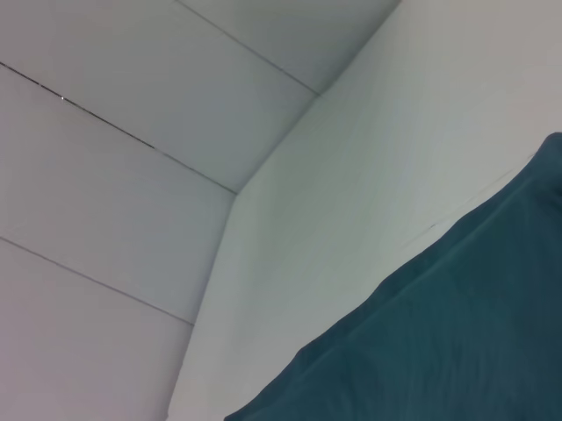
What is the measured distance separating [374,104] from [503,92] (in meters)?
0.31

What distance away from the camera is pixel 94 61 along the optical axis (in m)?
1.14

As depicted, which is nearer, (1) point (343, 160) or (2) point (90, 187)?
(1) point (343, 160)

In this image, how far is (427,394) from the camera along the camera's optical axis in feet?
1.32

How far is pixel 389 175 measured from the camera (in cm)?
64.3

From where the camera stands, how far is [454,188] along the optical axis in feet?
1.66

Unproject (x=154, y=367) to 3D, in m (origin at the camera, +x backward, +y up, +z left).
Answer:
(-1.065, -0.307, 0.263)

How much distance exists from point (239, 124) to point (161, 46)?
0.23m

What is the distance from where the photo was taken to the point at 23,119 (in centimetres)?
117.8

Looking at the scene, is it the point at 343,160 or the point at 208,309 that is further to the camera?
the point at 208,309

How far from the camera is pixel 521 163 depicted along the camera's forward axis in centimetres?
43.8

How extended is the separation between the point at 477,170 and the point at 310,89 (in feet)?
2.20

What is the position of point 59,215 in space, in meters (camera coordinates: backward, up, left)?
(-1.117, -0.005, 0.473)

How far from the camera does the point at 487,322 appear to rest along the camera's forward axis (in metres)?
0.38

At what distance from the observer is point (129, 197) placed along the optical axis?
1219 millimetres

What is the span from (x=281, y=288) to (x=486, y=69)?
0.40m

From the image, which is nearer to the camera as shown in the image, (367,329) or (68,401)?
(367,329)
